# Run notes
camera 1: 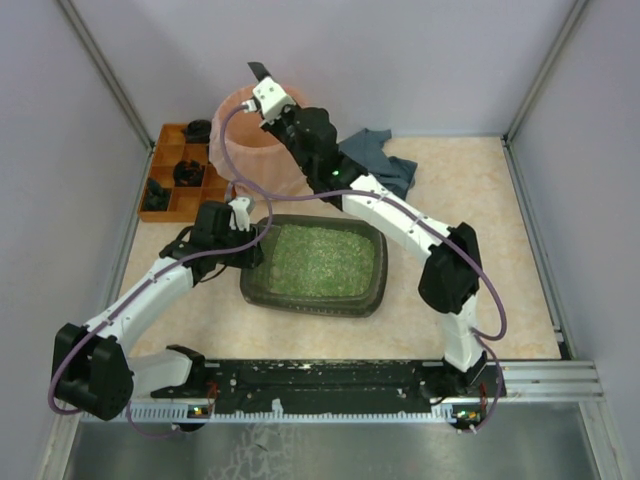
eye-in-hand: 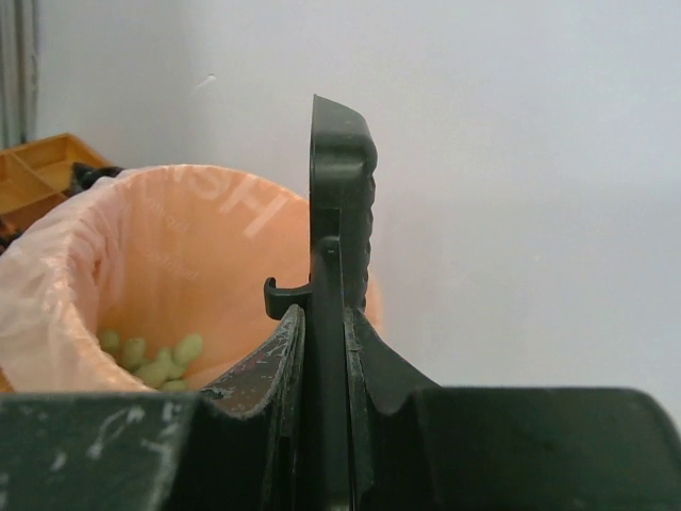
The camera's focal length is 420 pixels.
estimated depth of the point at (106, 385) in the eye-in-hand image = 8.8 inches
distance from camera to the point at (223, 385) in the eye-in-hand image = 3.2 inches
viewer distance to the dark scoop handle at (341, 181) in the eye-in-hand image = 6.5 inches
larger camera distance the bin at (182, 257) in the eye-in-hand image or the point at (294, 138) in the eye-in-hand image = the point at (294, 138) in the eye-in-hand image
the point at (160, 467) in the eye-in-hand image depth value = 1.2 inches
